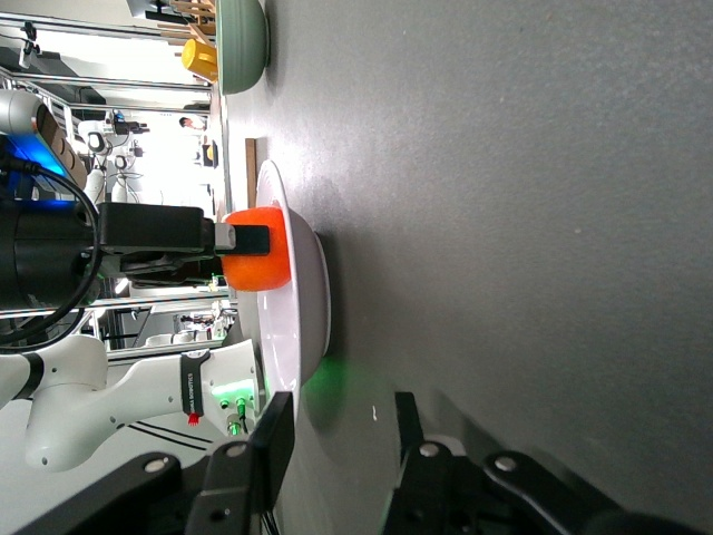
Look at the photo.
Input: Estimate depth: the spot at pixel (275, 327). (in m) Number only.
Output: 0.406
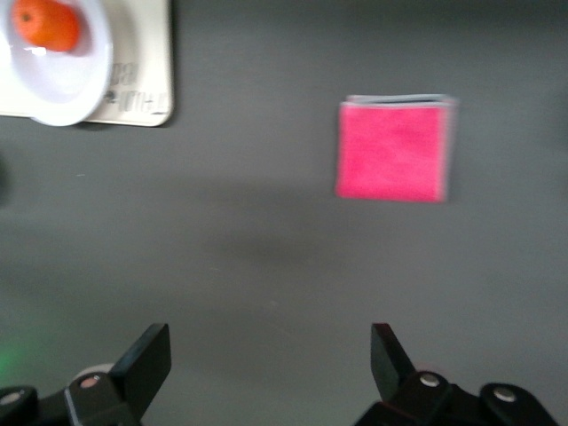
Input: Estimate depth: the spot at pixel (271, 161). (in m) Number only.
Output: 0.464
